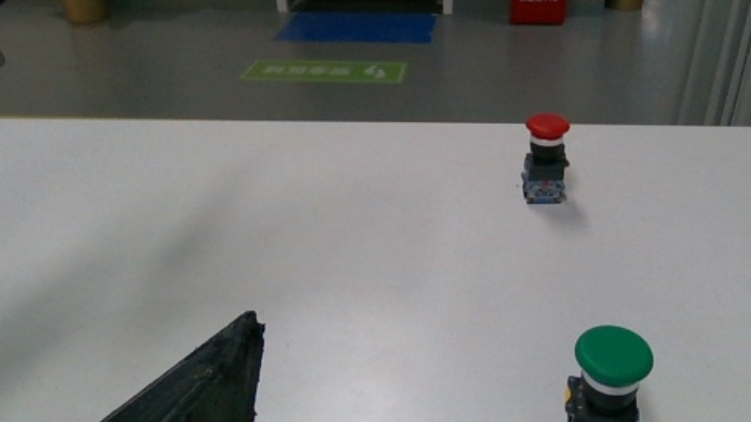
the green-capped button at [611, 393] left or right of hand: right
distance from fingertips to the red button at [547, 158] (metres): 0.44
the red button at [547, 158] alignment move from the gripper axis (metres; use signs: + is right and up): [0.07, -0.17]
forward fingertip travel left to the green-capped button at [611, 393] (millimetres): 130
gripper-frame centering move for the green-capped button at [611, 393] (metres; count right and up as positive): [0.06, -0.16]
